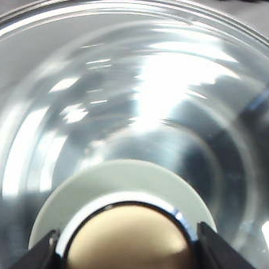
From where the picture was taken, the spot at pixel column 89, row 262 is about 105 mm away.
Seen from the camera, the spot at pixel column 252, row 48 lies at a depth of 191 mm.
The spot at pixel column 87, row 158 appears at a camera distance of 288 mm.
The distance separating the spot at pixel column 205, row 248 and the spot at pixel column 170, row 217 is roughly 14 mm.
